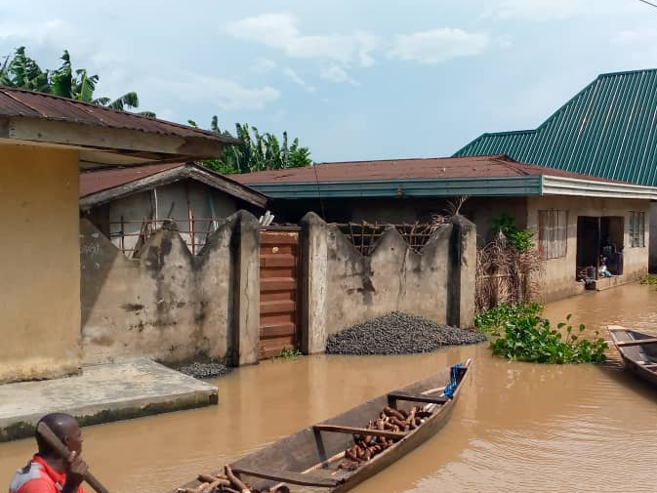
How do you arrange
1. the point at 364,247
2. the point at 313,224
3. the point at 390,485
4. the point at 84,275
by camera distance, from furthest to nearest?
the point at 364,247 > the point at 313,224 > the point at 84,275 > the point at 390,485

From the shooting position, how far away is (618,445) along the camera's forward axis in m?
8.19

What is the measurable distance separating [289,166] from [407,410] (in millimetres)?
23553

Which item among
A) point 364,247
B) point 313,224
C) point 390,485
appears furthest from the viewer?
point 364,247

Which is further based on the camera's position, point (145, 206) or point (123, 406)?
point (145, 206)

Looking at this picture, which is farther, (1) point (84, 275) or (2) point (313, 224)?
(2) point (313, 224)

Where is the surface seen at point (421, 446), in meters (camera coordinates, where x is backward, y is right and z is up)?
(-8.12, 0.95, -2.07)

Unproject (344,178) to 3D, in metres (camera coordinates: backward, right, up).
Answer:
(-19.70, 0.39, 1.67)

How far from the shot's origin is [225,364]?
38.5 ft

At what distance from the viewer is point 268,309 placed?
12.3 metres

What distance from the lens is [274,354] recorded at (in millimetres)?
12414

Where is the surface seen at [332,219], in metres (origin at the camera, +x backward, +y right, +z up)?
(-20.03, 0.11, 0.68)

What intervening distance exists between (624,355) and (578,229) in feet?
45.4

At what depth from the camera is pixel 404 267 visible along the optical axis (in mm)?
14184

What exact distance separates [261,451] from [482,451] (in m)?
2.55

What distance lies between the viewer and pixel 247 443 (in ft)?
27.7

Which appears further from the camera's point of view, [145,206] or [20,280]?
[145,206]

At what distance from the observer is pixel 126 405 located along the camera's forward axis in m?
8.76

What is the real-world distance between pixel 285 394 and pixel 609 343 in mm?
6676

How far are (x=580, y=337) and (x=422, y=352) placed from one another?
3.49 meters

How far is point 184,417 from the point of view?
9135 millimetres

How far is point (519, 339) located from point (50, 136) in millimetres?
8075

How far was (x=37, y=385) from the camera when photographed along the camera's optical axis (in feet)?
30.5
